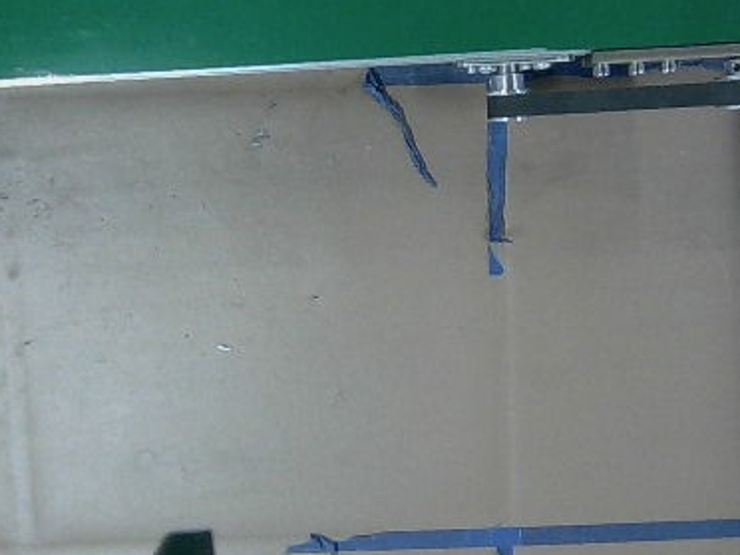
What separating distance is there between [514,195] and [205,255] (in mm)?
158

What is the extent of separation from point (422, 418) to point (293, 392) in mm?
67

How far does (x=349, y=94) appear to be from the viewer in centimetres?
45.4

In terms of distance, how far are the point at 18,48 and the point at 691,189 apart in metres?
0.317

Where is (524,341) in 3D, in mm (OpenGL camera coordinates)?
(78, -32, -470)

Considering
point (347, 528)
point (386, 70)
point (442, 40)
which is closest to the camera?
point (442, 40)

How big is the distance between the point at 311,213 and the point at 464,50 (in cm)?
12.7

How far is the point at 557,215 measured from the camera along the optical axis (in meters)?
0.459

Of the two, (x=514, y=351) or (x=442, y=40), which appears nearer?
(x=442, y=40)

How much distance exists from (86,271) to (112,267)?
13 millimetres

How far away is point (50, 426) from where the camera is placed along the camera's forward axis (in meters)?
0.491

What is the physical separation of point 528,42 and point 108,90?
21.2cm

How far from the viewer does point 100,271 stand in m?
0.476

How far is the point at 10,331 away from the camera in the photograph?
483mm

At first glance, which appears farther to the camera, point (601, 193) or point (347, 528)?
point (347, 528)

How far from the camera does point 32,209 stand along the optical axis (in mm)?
472

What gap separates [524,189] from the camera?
0.457 metres

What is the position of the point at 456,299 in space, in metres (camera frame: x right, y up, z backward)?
(0.044, -0.011, -0.469)

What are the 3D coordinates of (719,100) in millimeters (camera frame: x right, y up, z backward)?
(147, 74, -378)

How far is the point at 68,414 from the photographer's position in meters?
0.489

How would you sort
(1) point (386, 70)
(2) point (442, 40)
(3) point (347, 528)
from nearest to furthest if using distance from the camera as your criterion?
1. (2) point (442, 40)
2. (1) point (386, 70)
3. (3) point (347, 528)

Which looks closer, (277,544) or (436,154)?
(436,154)

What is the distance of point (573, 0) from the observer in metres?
0.373
